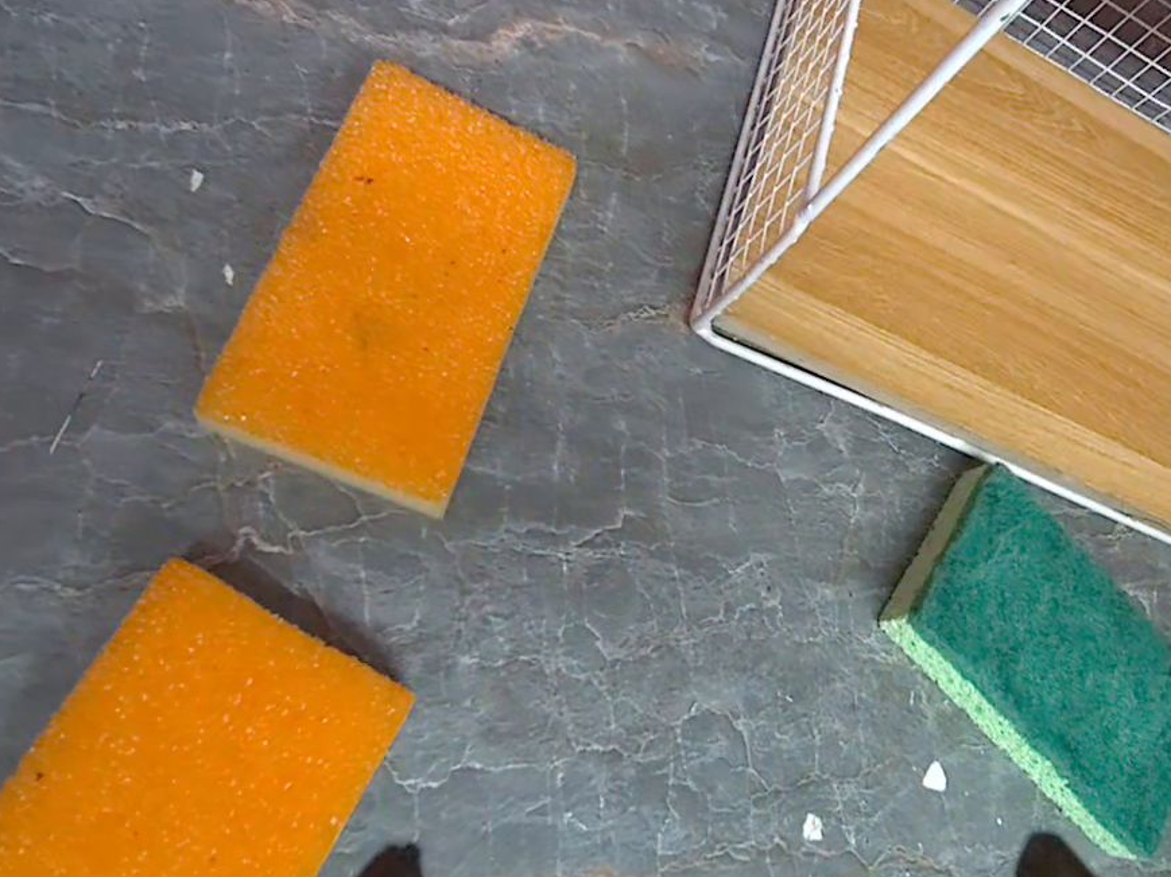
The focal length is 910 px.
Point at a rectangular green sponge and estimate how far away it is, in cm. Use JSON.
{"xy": [1012, 617], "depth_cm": 31.1}
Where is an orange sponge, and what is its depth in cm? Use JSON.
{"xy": [365, 353], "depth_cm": 25.3}
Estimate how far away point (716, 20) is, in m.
0.37
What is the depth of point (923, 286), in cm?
34.8
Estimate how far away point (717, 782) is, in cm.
27.5
